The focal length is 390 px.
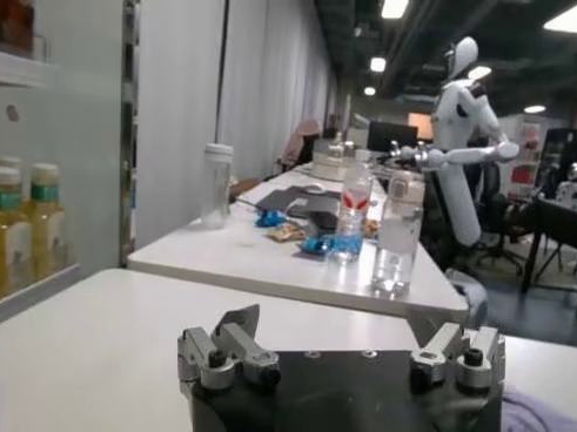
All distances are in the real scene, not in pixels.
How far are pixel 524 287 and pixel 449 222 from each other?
1395 mm

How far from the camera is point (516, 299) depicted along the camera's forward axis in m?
2.742

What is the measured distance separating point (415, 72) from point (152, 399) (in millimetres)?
6028

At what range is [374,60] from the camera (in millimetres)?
5780

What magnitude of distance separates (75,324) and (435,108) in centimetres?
202.8

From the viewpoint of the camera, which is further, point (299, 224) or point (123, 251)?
point (299, 224)

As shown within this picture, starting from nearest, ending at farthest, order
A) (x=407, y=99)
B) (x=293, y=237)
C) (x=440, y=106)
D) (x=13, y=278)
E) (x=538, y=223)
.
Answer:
1. (x=13, y=278)
2. (x=293, y=237)
3. (x=440, y=106)
4. (x=538, y=223)
5. (x=407, y=99)

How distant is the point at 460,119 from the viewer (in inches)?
77.07

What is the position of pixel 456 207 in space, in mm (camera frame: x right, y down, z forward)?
(913, -48, 2036)

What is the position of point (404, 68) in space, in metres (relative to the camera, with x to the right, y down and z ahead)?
(1.731, -2.187, 5.627)

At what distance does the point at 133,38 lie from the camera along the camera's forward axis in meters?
0.825

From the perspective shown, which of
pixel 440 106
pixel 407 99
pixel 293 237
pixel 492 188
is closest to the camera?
pixel 293 237

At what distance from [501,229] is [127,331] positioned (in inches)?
144.52

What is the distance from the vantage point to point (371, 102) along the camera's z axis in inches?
230.58

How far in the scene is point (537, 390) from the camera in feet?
1.373

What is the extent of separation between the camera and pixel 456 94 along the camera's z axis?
75.42 inches

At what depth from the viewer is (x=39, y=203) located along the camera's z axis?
70.9 centimetres

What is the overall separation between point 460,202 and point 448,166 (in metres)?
0.219

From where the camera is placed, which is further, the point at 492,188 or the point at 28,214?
the point at 492,188

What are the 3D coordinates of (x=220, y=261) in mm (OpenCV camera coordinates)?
(-126, 84, 727)

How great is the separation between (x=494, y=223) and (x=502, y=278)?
549mm

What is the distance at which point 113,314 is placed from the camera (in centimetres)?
50.7

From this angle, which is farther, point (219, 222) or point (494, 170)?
point (494, 170)
